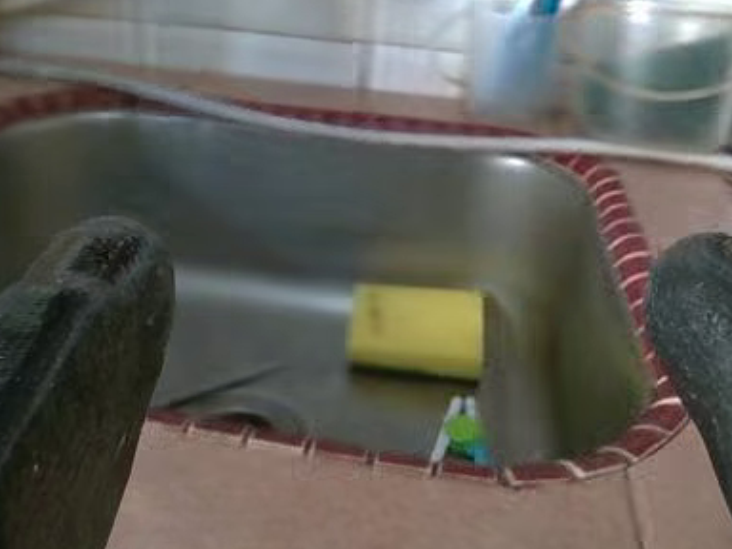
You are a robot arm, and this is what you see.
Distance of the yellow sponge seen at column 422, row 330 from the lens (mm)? 533 mm
